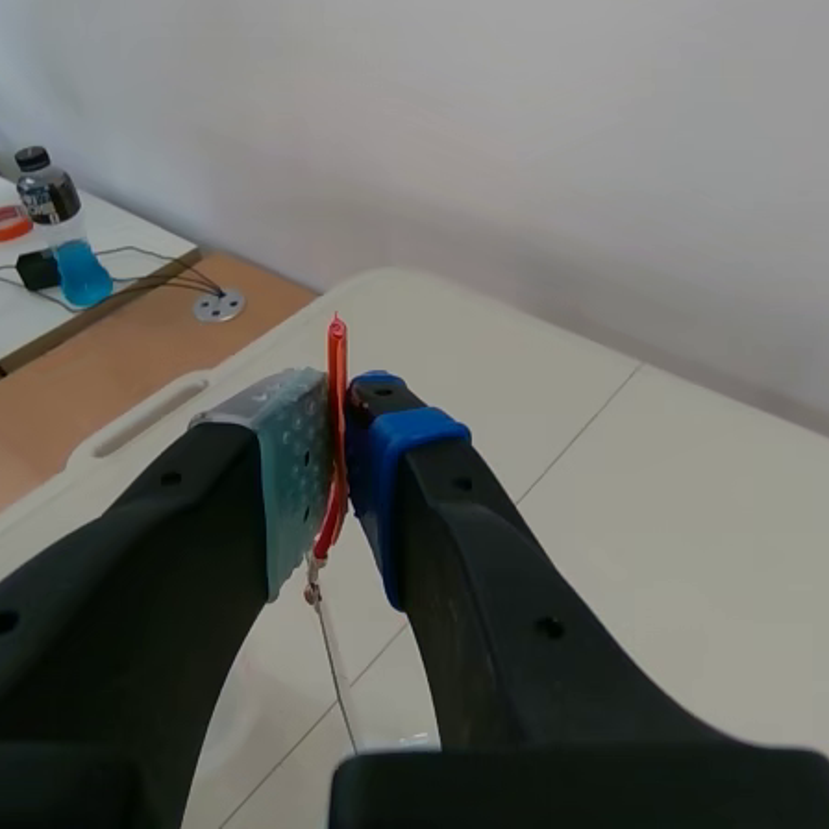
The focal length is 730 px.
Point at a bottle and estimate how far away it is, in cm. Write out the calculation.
Position in the image: (47, 189)
Opposite edges: (28, 149), (97, 302)
Size in the image = sqrt((97 - 28)**2 + (302 - 149)**2) = 168 px
Physical size ~ 22.6 cm
Depth = focal length * physical size / size in the image = 730 * 22.6 / 168 = 98.2 cm
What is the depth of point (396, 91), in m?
0.74
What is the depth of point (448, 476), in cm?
9.4
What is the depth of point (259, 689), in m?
0.39
